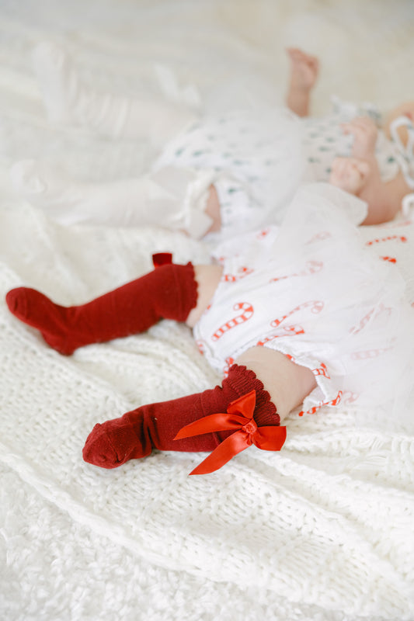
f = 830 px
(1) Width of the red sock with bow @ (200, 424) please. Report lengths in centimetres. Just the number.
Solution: 6.3
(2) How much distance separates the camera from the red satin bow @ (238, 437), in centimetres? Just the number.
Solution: 66.7
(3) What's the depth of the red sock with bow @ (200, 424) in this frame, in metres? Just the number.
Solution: 0.668
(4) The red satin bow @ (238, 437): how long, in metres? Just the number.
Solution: 0.090
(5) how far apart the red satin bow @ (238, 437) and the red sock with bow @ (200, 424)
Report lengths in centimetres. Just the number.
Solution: 3.3
